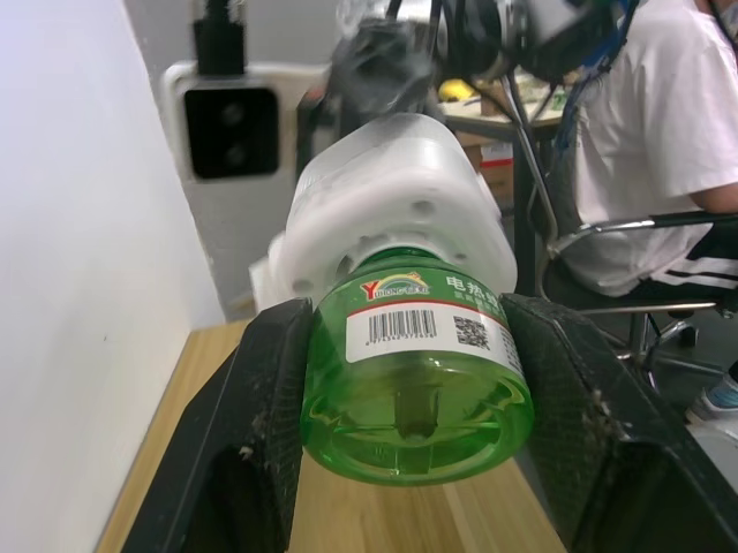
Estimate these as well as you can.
In the picture, is moving to the white shirt @ column 657, row 121 from the centre a move towards or away from the left edge?
away from
Hit the white shirt @ column 657, row 121 sideways toward the nearest side edge of the frame. Which way is that, left or right?
right
